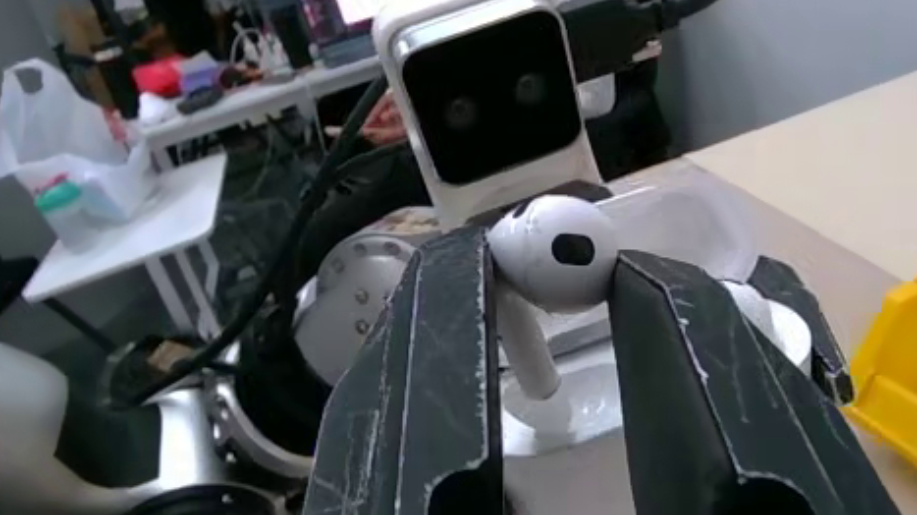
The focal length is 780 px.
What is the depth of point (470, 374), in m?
0.07
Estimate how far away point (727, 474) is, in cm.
6.1
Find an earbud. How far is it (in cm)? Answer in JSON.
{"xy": [554, 246], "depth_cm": 9.5}
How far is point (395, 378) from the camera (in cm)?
6.7
